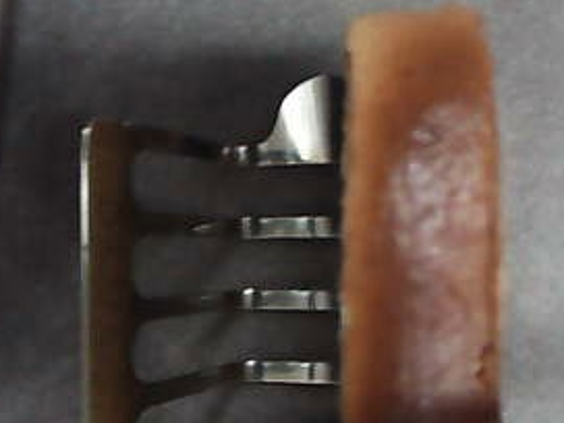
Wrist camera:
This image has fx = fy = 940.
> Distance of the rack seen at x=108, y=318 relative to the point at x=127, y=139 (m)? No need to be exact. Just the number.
0.06
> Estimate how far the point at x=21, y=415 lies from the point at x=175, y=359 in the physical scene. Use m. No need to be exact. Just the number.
0.05
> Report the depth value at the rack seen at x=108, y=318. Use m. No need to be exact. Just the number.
0.20
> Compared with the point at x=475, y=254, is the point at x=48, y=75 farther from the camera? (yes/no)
yes
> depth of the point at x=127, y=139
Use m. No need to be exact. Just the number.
0.25
